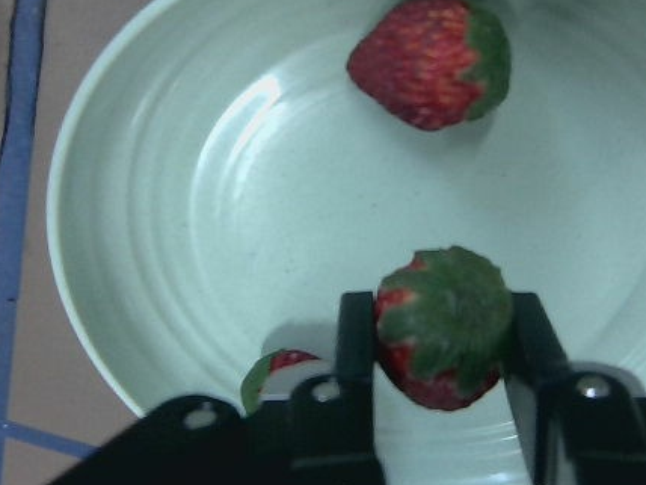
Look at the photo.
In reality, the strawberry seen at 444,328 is 2.5 centimetres wide.
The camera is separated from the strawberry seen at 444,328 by 13.0 centimetres.
